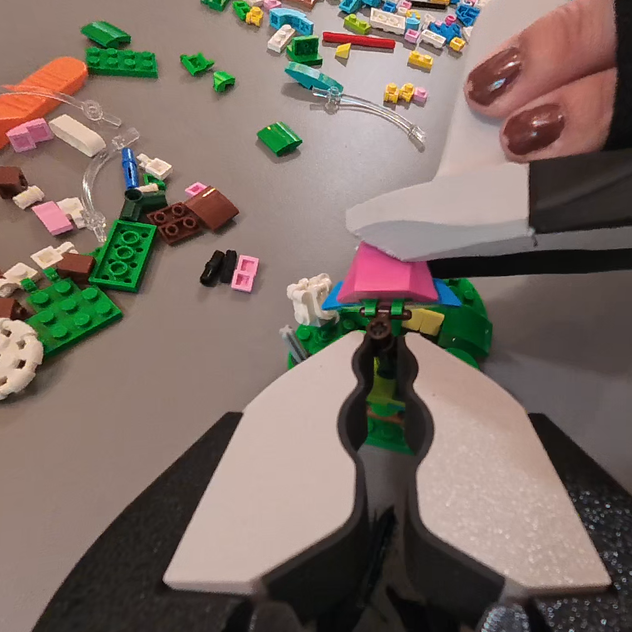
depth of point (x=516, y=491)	69 mm
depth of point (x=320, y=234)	219 mm
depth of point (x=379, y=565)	138 mm
